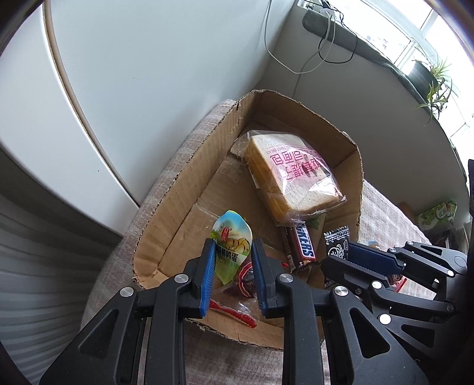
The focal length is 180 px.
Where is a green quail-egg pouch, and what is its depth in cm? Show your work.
Position in the image: (231, 232)
Edge pixels: (228, 210), (235, 272)
Apparent size = √((235 - 228)² + (272 - 210)²) = 62 px
Real size ≈ 4.0 cm
Depth = focal length · real size / apparent size = 180 · 4.0 / 62 = 11.6 cm
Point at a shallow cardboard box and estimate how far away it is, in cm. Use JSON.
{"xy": [213, 183], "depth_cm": 20.5}
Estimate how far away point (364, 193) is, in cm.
26.1
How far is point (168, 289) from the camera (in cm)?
7.0
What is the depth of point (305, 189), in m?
0.170
